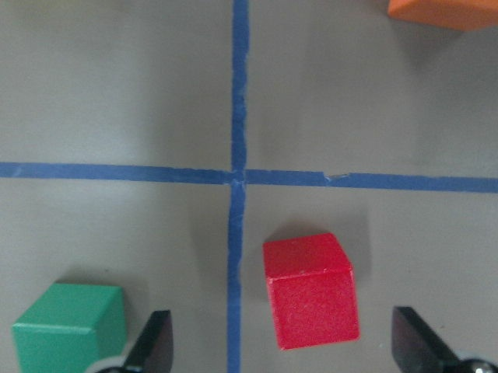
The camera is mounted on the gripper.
* **Euclidean distance to the red block at [308, 270] from fingertips:** 52mm
